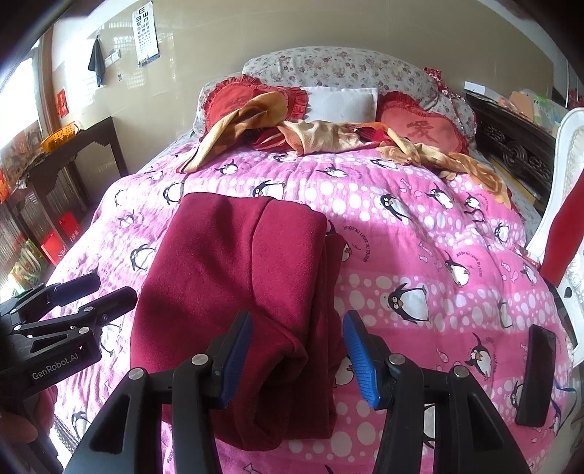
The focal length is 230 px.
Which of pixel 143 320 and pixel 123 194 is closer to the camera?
pixel 143 320

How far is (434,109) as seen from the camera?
69.7 centimetres

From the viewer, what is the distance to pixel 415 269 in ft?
0.80

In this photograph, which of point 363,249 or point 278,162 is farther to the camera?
point 278,162

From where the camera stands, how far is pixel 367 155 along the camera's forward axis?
40.6cm

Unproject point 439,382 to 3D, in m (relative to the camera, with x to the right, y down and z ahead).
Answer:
(0.054, 0.046, 0.061)

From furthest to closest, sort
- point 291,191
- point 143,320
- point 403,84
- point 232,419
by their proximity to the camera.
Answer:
point 403,84 > point 291,191 > point 143,320 > point 232,419

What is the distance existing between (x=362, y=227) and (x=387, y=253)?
0.156 ft

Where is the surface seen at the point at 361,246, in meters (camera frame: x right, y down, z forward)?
(0.084, -0.015, 0.271)

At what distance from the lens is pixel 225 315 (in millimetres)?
172

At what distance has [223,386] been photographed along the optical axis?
0.215ft

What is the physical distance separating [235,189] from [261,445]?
1.097 ft

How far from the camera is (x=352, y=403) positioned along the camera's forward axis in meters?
0.16

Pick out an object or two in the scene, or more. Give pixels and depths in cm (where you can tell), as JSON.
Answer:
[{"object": "bed", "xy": [419, 233], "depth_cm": 27.3}, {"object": "floral pillow", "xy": [350, 69], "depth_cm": 66.4}, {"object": "white pillow", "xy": [341, 102], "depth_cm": 66.8}, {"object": "dark wooden side table", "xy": [85, 141]}, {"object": "eye chart", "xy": [145, 32]}, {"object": "dark carved wooden cabinet", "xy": [511, 145]}]

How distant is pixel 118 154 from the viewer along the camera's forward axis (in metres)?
1.24

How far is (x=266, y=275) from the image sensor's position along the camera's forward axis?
194 millimetres

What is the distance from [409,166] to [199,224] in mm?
387

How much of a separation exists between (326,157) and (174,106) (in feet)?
4.33
